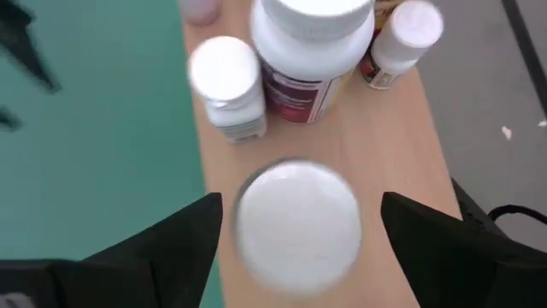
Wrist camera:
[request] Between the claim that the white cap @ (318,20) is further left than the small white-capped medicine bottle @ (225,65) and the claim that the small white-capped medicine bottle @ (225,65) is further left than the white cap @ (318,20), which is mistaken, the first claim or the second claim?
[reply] the first claim
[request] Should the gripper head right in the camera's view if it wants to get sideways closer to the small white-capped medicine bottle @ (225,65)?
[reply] no
